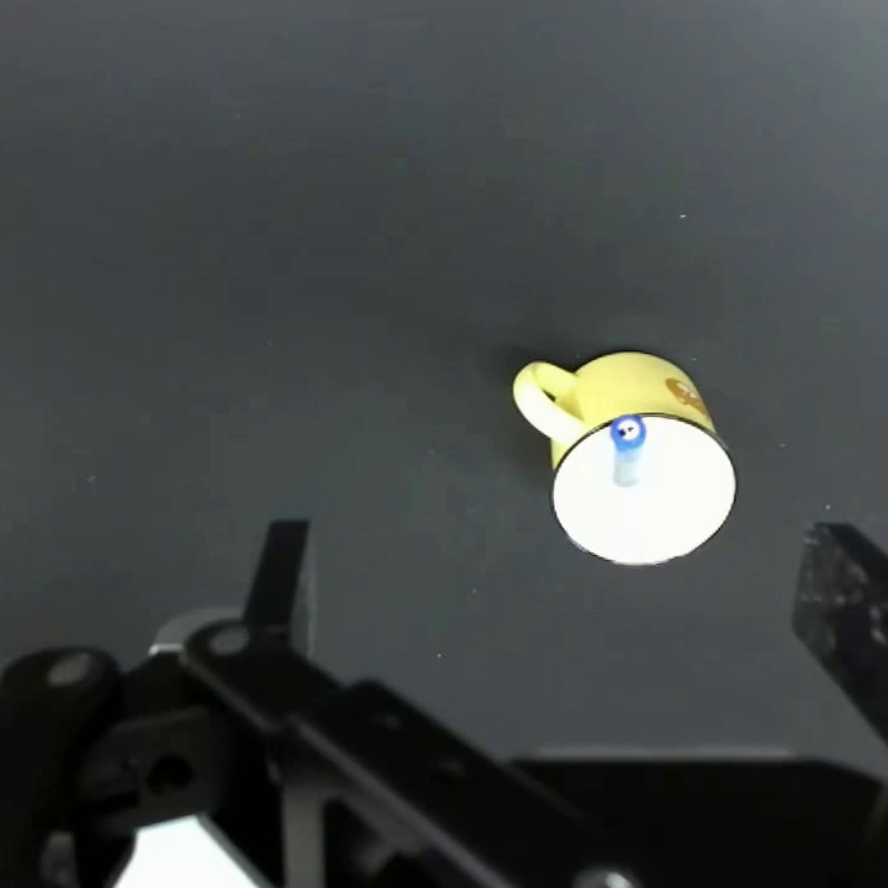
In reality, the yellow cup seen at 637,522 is 82 millimetres wide.
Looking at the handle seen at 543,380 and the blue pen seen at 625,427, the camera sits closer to the blue pen.
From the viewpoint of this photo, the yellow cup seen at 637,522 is 477 millimetres away.
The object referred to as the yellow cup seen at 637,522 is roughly 118 millimetres long.
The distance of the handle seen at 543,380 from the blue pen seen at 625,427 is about 86 millimetres.
